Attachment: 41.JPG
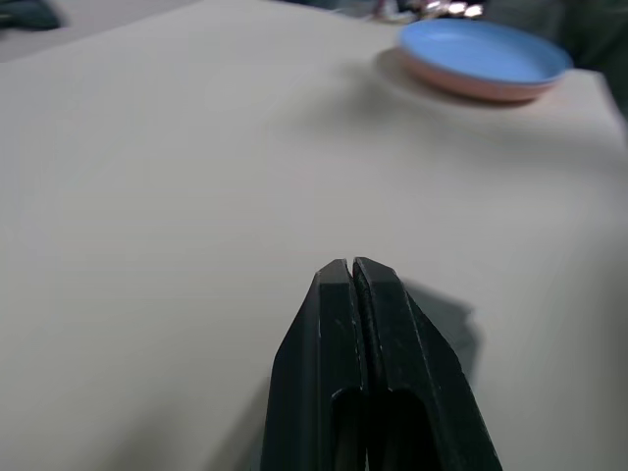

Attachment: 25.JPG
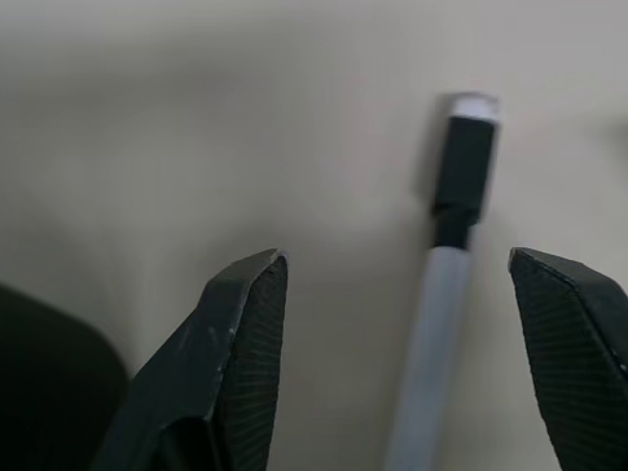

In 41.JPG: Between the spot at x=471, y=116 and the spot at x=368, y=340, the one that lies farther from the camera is the spot at x=471, y=116.
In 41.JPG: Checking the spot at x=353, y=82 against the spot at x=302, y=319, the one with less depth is the spot at x=302, y=319.
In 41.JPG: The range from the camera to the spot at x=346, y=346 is 6.3cm.
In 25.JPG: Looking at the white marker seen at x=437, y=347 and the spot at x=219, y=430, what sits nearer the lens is the spot at x=219, y=430.
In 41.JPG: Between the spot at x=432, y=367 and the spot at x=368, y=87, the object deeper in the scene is the spot at x=368, y=87.
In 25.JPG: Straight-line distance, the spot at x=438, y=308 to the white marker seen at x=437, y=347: 0.9cm.
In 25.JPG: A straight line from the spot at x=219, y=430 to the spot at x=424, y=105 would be 10.5cm long.
